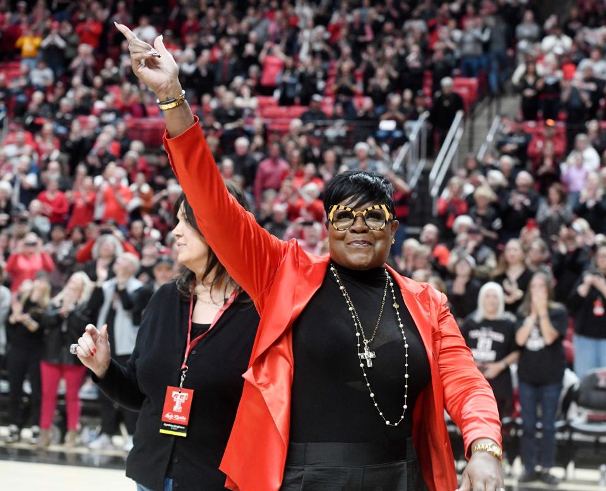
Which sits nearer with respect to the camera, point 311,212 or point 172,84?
point 172,84

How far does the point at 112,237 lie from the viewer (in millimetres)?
9742

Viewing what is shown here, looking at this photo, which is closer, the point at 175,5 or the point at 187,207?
the point at 187,207

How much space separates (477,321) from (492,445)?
18.2ft

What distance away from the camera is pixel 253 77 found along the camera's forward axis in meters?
16.1

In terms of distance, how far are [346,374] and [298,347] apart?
0.48 feet

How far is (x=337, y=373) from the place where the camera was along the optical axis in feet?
8.67

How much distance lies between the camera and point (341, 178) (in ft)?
9.26

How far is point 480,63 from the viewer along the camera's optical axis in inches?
600

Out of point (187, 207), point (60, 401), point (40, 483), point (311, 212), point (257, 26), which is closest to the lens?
point (187, 207)

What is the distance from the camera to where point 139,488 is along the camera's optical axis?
3.20 meters

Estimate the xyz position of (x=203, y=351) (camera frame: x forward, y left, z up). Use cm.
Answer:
(319, 32, -34)

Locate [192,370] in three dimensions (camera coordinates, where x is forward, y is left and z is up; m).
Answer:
(3.16, 0.35, -0.40)

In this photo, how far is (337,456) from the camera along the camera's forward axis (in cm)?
257

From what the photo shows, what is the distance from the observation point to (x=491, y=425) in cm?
252

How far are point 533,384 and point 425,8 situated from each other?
398 inches

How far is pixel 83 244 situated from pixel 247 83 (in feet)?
17.5

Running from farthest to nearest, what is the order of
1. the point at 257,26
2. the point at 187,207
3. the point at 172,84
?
1. the point at 257,26
2. the point at 187,207
3. the point at 172,84

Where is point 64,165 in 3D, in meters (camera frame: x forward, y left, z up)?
(13.23, 3.19, 1.07)

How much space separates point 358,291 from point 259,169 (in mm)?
9878

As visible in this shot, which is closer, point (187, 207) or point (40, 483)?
point (187, 207)

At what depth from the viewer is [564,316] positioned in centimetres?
775

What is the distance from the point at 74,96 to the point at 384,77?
200 inches
